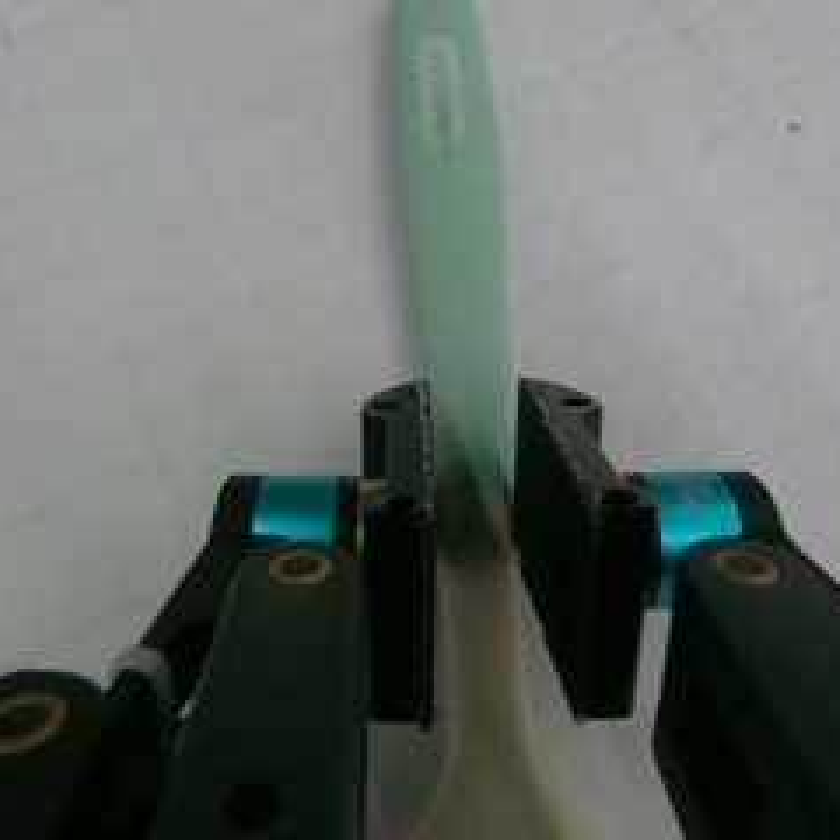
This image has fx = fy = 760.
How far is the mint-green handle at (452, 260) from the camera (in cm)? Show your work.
Real span ≈ 1.6 cm
Edge pixels: (407, 264), (501, 256)
Apparent span = √((501 − 407)² + (264 − 256)²) = 94 px
Depth = focal length × real span / apparent span = 760 × 1.6 / 94 = 12.9 cm
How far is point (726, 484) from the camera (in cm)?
7.5
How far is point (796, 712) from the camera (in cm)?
5.0
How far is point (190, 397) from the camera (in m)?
0.121
